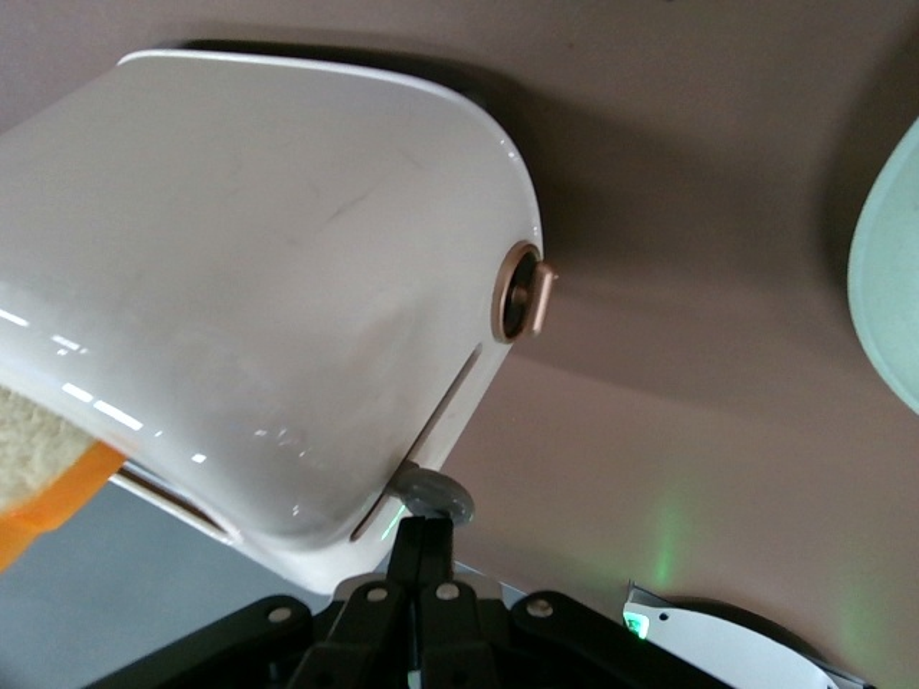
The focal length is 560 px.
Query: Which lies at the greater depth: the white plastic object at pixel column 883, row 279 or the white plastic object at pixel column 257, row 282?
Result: the white plastic object at pixel column 883, row 279
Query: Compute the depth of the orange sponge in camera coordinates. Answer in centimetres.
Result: 15.9 centimeters
